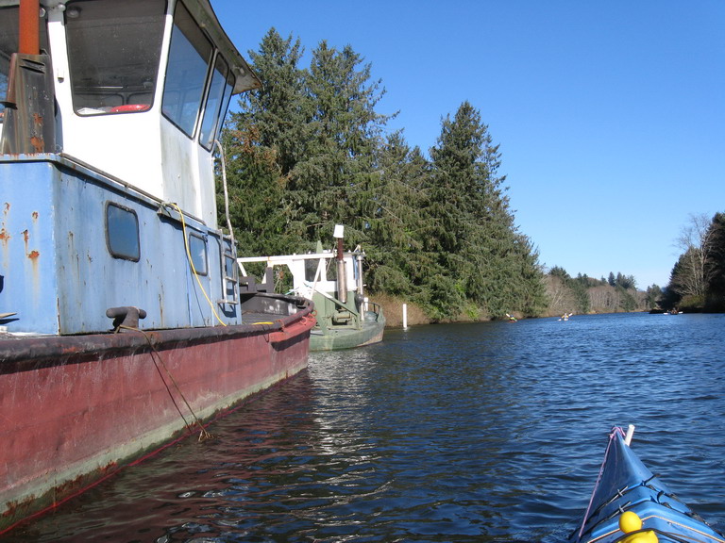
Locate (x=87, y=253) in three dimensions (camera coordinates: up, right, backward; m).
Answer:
(0.17, -2.59, -6.00)

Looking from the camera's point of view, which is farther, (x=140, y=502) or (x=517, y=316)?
(x=517, y=316)

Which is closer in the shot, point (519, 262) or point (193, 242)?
point (193, 242)

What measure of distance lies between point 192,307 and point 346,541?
4.62 meters

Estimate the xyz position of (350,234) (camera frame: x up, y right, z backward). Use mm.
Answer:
(2402, -760, -41031)

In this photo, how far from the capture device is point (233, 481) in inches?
246

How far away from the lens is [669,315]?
2741 inches

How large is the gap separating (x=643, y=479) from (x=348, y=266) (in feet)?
64.1

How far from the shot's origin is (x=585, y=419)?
921 cm

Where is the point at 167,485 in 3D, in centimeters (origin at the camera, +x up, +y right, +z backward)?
(-202, -184, -601)

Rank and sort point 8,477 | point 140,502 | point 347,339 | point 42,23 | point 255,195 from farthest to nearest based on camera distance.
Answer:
point 255,195 > point 347,339 > point 42,23 > point 140,502 > point 8,477

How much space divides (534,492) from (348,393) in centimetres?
629

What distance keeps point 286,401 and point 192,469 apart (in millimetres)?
4491

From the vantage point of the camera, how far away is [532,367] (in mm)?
16344

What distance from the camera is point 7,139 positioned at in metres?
6.02

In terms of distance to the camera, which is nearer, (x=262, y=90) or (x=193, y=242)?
(x=193, y=242)

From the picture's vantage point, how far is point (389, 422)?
905cm

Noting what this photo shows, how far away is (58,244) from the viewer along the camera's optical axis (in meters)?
5.48

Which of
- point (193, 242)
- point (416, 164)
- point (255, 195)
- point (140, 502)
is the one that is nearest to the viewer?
point (140, 502)

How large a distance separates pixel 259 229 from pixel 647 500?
37.2 m

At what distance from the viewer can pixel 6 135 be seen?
19.7 ft

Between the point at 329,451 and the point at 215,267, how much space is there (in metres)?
3.58

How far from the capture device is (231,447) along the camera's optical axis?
7566mm
